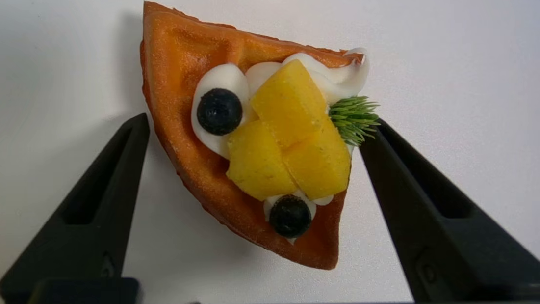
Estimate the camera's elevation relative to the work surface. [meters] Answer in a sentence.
It's 0.136 meters up.
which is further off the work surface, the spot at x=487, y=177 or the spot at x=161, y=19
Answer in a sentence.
It's the spot at x=161, y=19.
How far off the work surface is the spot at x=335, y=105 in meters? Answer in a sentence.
It's 0.044 meters up.
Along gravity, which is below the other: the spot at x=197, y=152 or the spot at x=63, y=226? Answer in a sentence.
The spot at x=197, y=152 is lower.
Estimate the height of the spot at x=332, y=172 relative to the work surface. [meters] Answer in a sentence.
It's 0.055 meters up.
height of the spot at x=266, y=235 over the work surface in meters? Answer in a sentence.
Its height is 0.037 meters.
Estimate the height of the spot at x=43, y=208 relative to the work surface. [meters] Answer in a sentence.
Its height is 0.000 meters.
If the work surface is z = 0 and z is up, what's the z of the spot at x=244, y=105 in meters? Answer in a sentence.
Its height is 0.046 meters.
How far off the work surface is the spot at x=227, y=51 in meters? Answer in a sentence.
It's 0.035 meters up.
